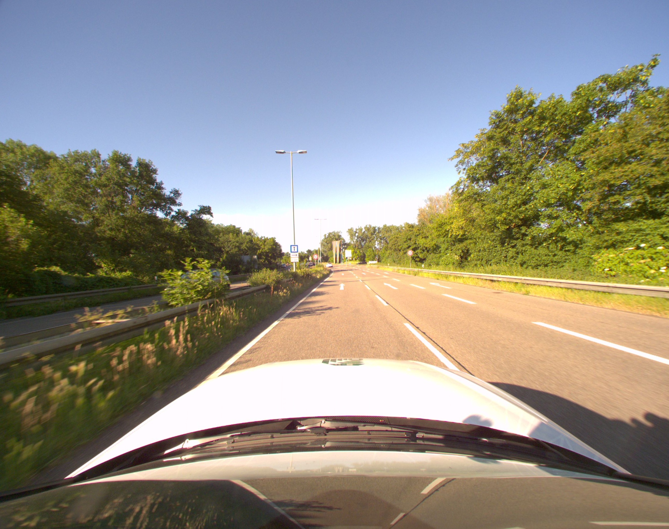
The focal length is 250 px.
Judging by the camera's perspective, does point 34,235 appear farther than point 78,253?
No

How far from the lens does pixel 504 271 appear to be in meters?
15.0

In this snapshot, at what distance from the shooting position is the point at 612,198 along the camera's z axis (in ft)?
35.6

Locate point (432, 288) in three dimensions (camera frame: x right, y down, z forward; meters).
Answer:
(5.61, 1.52, 15.12)

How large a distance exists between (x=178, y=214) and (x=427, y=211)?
2020 inches

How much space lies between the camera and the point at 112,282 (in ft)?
61.0

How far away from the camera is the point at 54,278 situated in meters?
15.8

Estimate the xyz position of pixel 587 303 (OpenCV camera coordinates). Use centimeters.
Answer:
(865, 140, 871)

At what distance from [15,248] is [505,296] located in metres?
25.2

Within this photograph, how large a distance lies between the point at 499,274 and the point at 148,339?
16013 millimetres

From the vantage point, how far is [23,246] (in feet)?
44.3

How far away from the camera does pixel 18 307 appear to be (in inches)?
404

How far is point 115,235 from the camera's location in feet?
105

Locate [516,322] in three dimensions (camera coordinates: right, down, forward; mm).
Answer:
(4516, 1497, 6384)

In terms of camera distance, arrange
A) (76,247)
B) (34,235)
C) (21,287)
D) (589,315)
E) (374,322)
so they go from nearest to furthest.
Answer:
(374,322) → (589,315) → (21,287) → (34,235) → (76,247)

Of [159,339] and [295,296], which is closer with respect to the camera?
[159,339]

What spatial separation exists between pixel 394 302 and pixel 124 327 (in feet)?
27.1

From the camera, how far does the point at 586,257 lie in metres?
12.7

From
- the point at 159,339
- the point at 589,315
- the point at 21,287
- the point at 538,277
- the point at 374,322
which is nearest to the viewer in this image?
the point at 159,339

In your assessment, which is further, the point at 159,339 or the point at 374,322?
the point at 374,322

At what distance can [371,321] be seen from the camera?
665cm

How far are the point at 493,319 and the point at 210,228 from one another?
41096mm

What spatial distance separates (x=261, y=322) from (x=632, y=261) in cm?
1478
